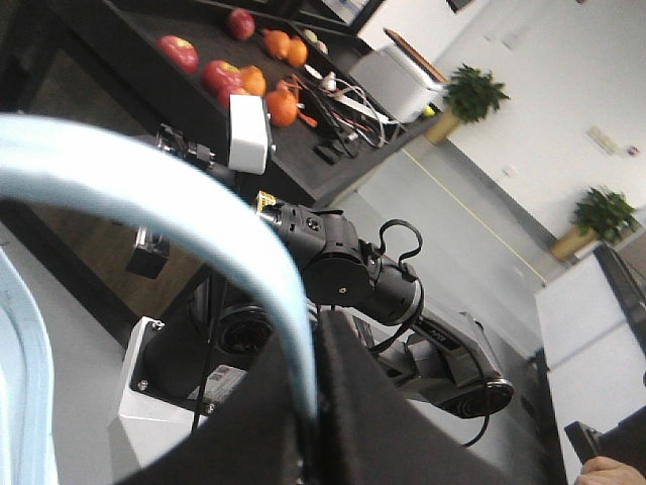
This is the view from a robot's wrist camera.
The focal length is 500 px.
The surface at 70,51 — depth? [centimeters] 123.1 centimetres.
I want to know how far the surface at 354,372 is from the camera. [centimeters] 8.8 centimetres.
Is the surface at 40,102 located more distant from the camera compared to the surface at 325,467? Yep.
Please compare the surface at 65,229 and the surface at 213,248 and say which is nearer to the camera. The surface at 213,248.
